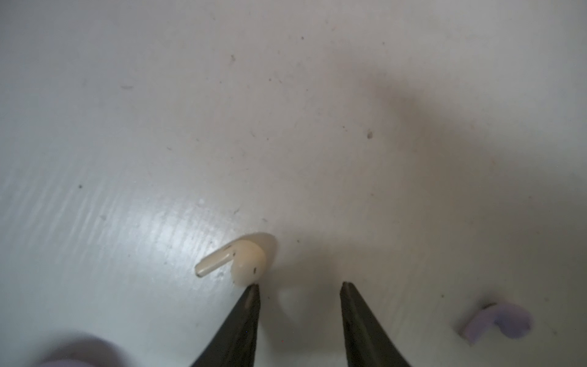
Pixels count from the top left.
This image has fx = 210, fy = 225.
A vertical partition drawn in the image halfway between the lavender earbud at [504, 320] and the loose cream earbud at [245, 257] splits the picture in two. Which part holds the loose cream earbud at [245, 257]: left or right? left
If you number the objects in this photo along a horizontal line so that the lavender earbud at [504, 320] gets a larger number than the loose cream earbud at [245, 257], do you start counting from the left or right? left
